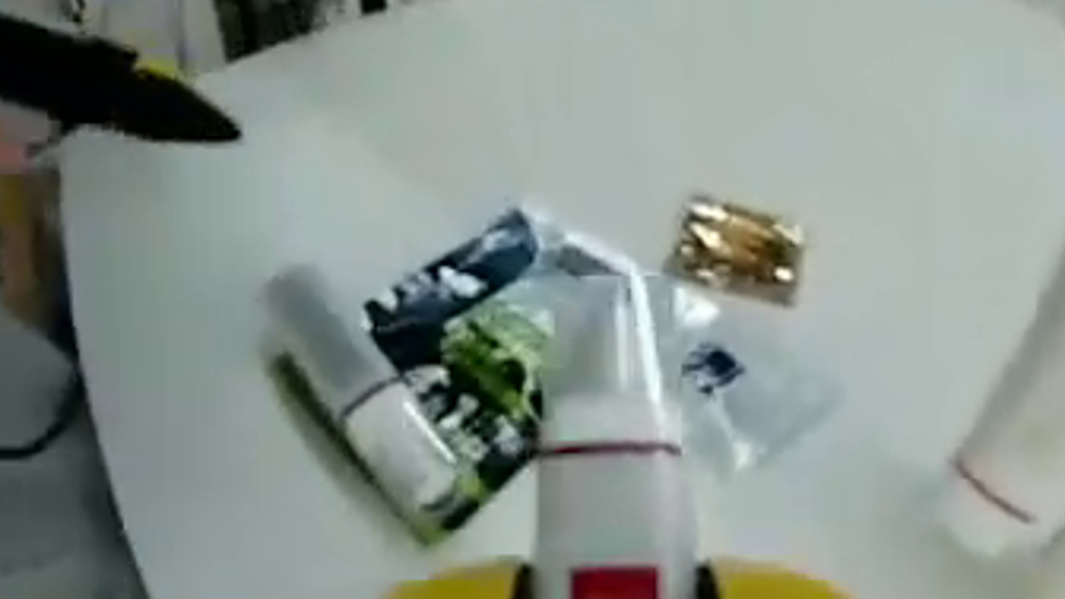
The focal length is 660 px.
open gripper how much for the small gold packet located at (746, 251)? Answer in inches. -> Around 2.6 inches
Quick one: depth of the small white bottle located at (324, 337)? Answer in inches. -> Around 9.1 inches
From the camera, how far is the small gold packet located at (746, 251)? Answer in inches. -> Around 13.1 inches
